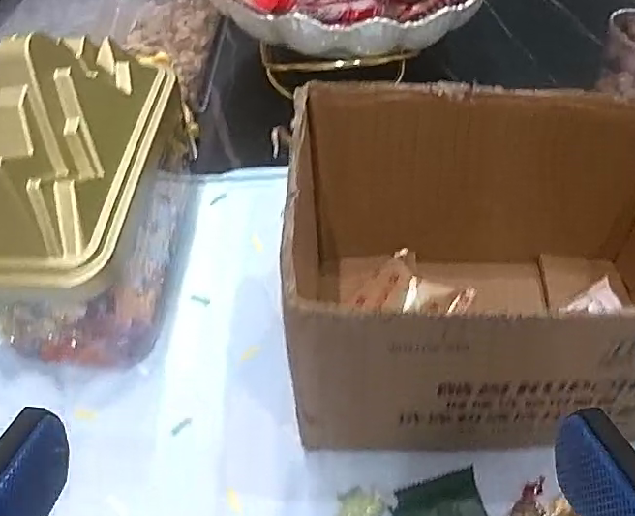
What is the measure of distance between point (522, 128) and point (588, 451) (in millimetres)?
256

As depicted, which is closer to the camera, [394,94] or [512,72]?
[394,94]

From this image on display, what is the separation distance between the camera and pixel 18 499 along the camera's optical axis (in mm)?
83

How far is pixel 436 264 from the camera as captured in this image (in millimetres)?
411

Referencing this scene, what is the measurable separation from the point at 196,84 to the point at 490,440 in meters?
0.43

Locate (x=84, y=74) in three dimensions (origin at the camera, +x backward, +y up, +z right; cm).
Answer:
(-33.1, 11.1, -14.2)

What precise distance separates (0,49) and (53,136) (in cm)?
6.3

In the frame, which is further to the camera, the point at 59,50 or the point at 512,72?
the point at 512,72

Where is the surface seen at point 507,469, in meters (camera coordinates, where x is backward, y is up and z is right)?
(-0.322, -0.124, 0.112)

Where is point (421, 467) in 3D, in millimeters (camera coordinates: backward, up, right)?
(-326, -121, 60)

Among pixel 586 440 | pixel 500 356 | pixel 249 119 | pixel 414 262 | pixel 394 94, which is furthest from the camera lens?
pixel 249 119

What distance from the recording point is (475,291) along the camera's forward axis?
39.4cm

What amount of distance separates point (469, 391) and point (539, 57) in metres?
0.47

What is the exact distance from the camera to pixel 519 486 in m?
0.31

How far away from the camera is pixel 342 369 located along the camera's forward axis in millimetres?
249

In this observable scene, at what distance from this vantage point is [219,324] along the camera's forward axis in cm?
39.5

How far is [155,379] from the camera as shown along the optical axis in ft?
1.21

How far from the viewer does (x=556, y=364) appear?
23.8 centimetres

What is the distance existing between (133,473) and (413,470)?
16.6 cm

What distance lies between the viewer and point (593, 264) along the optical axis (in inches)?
15.60

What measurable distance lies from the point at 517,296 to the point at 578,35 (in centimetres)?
41.2

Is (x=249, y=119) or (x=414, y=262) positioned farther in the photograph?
(x=249, y=119)

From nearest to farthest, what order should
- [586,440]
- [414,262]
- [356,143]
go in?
1. [586,440]
2. [356,143]
3. [414,262]
